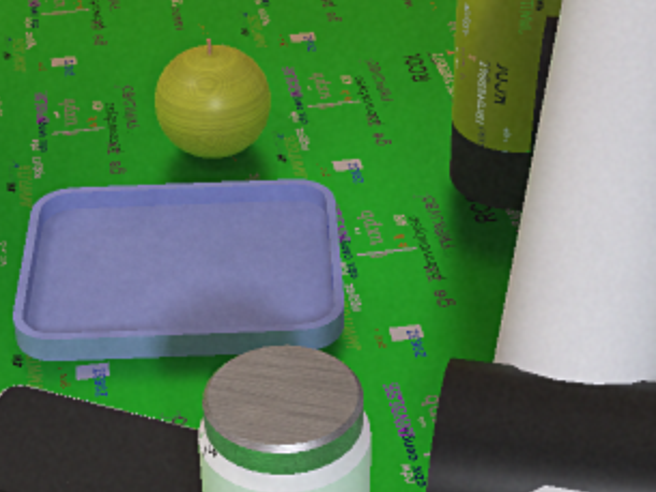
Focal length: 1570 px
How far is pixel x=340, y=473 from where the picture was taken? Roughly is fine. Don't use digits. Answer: fifty-eight centimetres
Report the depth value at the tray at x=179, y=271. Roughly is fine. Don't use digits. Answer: eighty-seven centimetres
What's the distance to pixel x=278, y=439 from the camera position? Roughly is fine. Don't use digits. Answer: fifty-seven centimetres
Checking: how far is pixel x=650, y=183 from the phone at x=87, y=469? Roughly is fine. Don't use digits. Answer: thirty-one centimetres
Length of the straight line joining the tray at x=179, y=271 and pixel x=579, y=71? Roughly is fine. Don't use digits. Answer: thirty-three centimetres
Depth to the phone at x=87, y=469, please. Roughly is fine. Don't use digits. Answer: seventy-four centimetres
